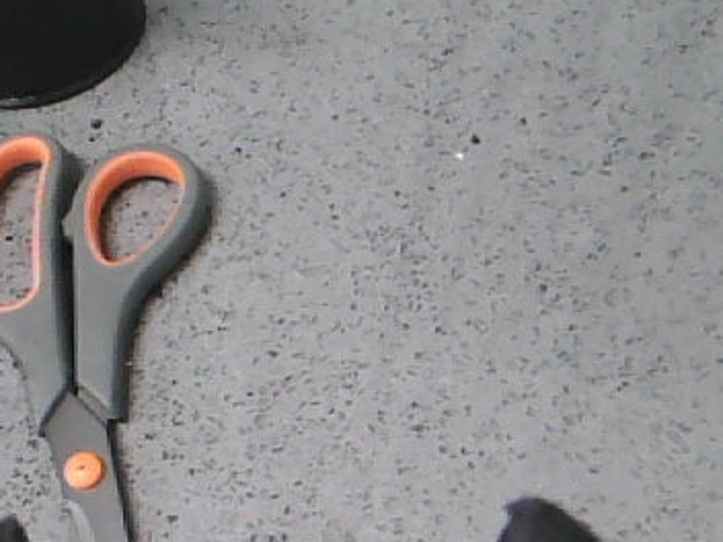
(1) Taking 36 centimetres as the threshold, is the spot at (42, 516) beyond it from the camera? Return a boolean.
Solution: False
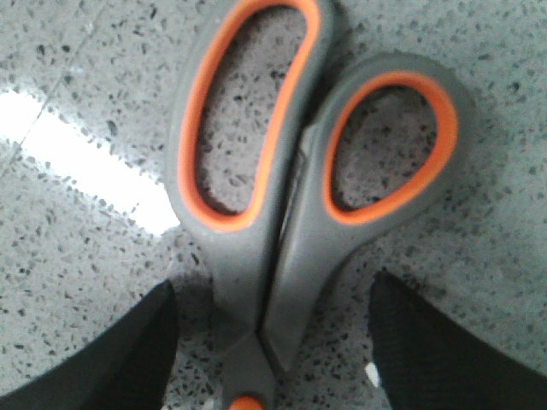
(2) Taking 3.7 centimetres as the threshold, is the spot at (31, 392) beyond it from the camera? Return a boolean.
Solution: True
